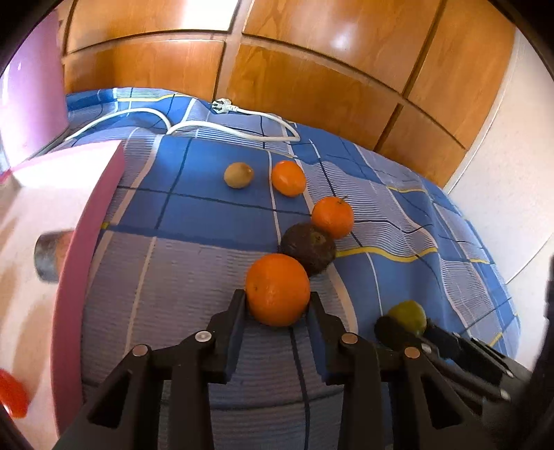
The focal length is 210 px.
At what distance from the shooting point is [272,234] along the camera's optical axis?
17.0cm

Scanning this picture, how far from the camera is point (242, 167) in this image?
0.621ft

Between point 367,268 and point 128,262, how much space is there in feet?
0.60

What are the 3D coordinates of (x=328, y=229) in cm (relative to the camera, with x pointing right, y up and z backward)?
(4.4, 1.0, -17.2)

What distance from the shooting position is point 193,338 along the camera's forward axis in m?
0.07

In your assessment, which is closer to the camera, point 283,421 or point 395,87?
point 283,421

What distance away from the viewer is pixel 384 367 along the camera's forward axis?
6.3 centimetres

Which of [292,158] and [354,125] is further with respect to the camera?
[354,125]

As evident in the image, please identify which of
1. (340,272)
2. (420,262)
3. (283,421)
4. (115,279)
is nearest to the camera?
(283,421)

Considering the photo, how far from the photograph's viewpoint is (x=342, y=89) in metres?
0.34

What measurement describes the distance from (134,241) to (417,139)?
2.066 feet

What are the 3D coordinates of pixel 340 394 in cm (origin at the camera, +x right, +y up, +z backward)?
(3.7, -8.8, -9.4)

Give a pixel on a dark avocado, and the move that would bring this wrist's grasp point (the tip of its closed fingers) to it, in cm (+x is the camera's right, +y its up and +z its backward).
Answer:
(308,253), offset (2.3, 2.7, -1.2)

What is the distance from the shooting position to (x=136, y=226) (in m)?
0.13

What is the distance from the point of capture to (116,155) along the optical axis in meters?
0.13

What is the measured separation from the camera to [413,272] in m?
0.18

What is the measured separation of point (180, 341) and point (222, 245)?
0.07 meters

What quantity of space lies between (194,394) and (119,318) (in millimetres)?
75
